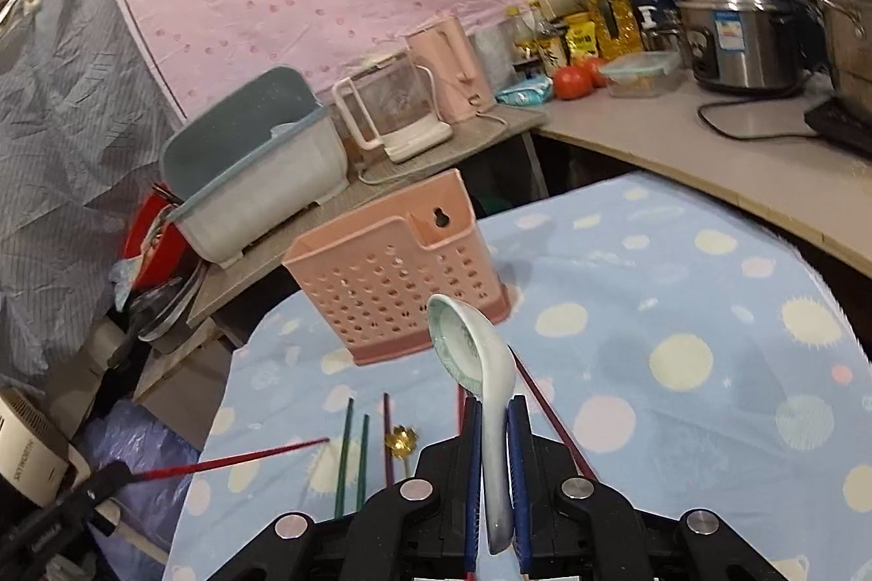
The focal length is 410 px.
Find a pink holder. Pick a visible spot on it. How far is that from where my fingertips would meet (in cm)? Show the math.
Where the fingertips would meet: at (497, 423), depth ≈ 12.9 cm
Pink holder: at (369, 268), depth ≈ 35.3 cm
Ahead = object depth − fingertip depth = 35.3 − 12.9 = 22.4 cm
Right of the fingertips ≈ -11.4 cm
Down from the fingertips ≈ -7.5 cm
Straight-line distance = √(ahead² + right² + down²) = √(22.4² + (-11.4)² + (-7.5)²) = 26.2 cm
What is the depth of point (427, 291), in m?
0.375
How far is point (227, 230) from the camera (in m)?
0.672
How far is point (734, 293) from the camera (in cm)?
32.3
